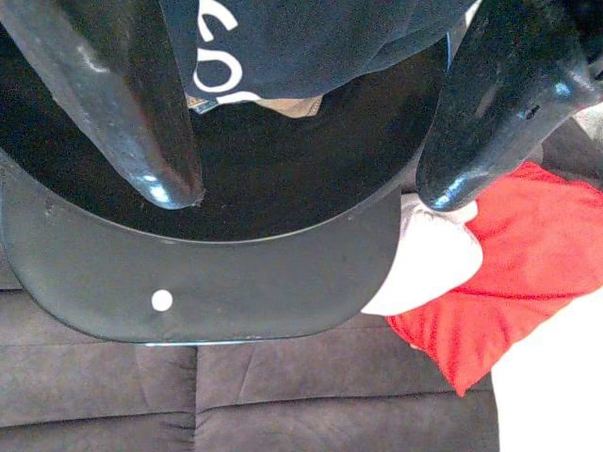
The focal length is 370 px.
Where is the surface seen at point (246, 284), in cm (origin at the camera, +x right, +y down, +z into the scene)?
(-3.7, 3.6, 24.8)

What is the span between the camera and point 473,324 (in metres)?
0.51

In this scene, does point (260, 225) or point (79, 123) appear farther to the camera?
point (260, 225)

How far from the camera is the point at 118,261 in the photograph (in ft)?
0.76

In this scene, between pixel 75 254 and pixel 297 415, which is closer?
pixel 75 254

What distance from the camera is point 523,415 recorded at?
0.68 m

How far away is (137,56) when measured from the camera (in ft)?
0.20

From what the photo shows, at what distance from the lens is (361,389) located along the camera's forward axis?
574mm

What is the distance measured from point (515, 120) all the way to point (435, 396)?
0.63 metres

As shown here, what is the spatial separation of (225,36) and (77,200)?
0.12 metres

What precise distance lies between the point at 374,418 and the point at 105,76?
24.22 inches

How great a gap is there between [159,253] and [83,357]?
37.1 centimetres

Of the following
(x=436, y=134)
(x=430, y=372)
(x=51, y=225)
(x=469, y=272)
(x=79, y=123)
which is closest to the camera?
(x=79, y=123)

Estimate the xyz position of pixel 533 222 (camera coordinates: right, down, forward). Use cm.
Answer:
(25.9, -0.7, 42.2)

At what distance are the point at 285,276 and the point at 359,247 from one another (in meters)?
0.06

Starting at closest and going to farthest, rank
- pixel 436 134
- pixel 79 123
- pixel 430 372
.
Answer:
1. pixel 79 123
2. pixel 436 134
3. pixel 430 372

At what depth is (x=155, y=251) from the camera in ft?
0.77

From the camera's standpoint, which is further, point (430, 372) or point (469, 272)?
point (430, 372)

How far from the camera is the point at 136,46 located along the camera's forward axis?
0.06 metres

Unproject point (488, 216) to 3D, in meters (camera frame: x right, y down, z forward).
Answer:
(0.213, -0.015, 0.433)

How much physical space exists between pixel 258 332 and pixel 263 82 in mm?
155

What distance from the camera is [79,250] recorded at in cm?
22.6

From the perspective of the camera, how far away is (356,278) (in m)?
0.27
